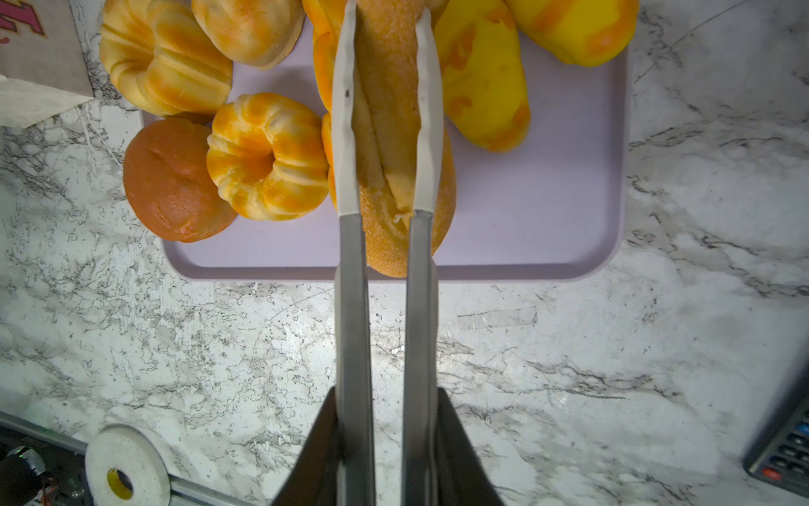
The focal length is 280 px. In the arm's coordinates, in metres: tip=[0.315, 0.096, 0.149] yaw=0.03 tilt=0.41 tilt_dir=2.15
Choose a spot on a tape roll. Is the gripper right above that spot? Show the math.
Tape roll: at (127, 477)
Going straight down, the gripper lands at: (428, 289)
Offset right in the image ≈ -0.347 m
Offset up in the image ≈ -0.232 m
Image right, in the arm's axes = (cos(yaw), sin(yaw)) = (cos(0.03), sin(0.03)) = (1.000, 0.030)
Image up, in the arm's axes = (-sin(yaw), cos(yaw)) = (-0.030, 1.000)
Move = offset right · image right + offset up · image up = -0.347 · (1.000, 0.030) + (-0.232) · (-0.030, 1.000) = (-0.340, -0.242) m
New position = tip + move = (0.315, 0.096) + (-0.340, -0.242) = (-0.025, -0.146) m
Length of the move = √((-0.340)² + (-0.242)²) = 0.417 m
Lined up (within 0.02 m)? 0.417 ≥ 0.02, so no
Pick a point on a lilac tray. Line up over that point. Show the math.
Lilac tray: at (537, 224)
Going straight down, the gripper lands at: (428, 289)
Offset right in the image ≈ 0.078 m
Offset up in the image ≈ 0.050 m
Image right, in the arm's axes = (cos(yaw), sin(yaw)) = (cos(0.03), sin(0.03)) = (1.000, 0.030)
Image up, in the arm's axes = (-sin(yaw), cos(yaw)) = (-0.030, 1.000)
Move = offset right · image right + offset up · image up = 0.078 · (1.000, 0.030) + 0.050 · (-0.030, 1.000) = (0.076, 0.052) m
New position = tip + move = (0.315, 0.096) + (0.076, 0.052) = (0.391, 0.148) m
Length of the move = √(0.076² + 0.052²) = 0.092 m
Lined up to begin with (within 0.02 m)? 0.092 ≥ 0.02, so no
